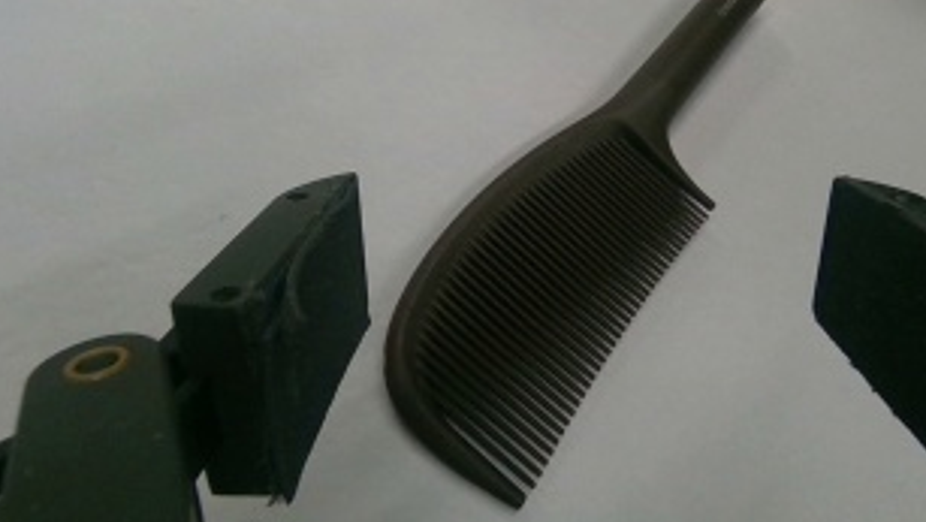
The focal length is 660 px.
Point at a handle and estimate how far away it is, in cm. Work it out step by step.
Pixel: (646, 104)
Edges: (680, 26), (716, 58)
Apparent size = sqrt((716 - 680)**2 + (58 - 26)**2) = 48 px
True size ~ 1.6 cm
Distance = focal length * true size / apparent size = 660 * 1.6 / 48 = 22.0 cm
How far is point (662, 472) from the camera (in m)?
0.16
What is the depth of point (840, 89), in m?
0.26
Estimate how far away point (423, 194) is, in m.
0.17
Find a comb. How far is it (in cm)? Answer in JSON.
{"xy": [544, 264], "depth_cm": 16.9}
